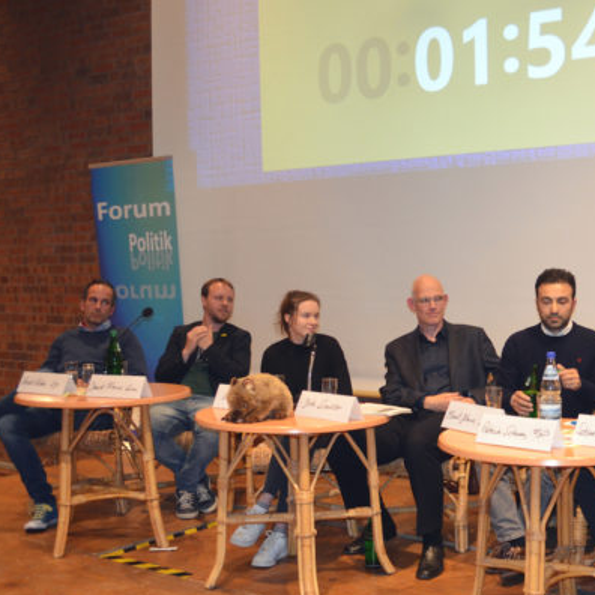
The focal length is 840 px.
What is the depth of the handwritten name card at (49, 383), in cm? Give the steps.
Edge pixels: (18, 382), (76, 386)
Physical size across the line of sight ≈ 25.6 cm
Size in pixels = sqrt((76 - 18)^2 + (386 - 382)^2) = 58 px
Distance from the camera = focal length * physical size / size in pixels = 840 * 25.6 / 58 = 370.8 cm
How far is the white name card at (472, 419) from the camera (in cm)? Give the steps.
Edge pixels: (449, 404), (505, 414)
Physical size across the line of sight ≈ 19.5 cm
Size in pixels = sqrt((505 - 449)^2 + (414 - 404)^2) = 57 px
Distance from the camera = focal length * physical size / size in pixels = 840 * 19.5 / 57 = 287.4 cm
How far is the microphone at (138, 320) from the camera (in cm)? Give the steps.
Edge pixels: (128, 330), (152, 307)
Physical size across the line of sight ≈ 17.7 cm
Size in pixels = sqrt((152 - 128)^2 + (330 - 307)^2) = 33 px
Distance from the camera = focal length * physical size / size in pixels = 840 * 17.7 / 33 = 450.5 cm
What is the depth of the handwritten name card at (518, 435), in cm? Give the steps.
Edge pixels: (477, 428), (560, 438)
Physical size across the line of sight ≈ 24.7 cm
Size in pixels = sqrt((560 - 477)^2 + (438 - 428)^2) = 84 px
Distance from the camera = focal length * physical size / size in pixels = 840 * 24.7 / 84 = 247.0 cm
